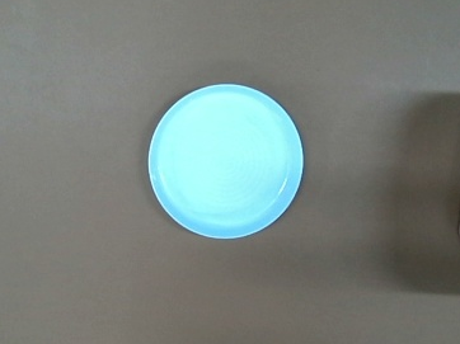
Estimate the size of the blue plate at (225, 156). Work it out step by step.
Actual size ≈ 18.6 cm
Opposite edges: (156, 195), (294, 127)
Apparent size = sqrt((294 - 156)^2 + (195 - 127)^2) = 154 px
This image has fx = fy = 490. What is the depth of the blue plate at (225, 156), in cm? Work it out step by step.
Depth = focal length * actual size / apparent size = 490 * 18.6 / 154 = 59.2 cm
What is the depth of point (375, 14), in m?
0.591
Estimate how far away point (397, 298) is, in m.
0.646
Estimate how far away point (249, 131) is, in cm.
60.1
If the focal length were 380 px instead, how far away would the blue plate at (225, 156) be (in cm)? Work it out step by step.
Depth = focal length * actual size / apparent size = 380 * 18.6 / 154 = 45.9 cm
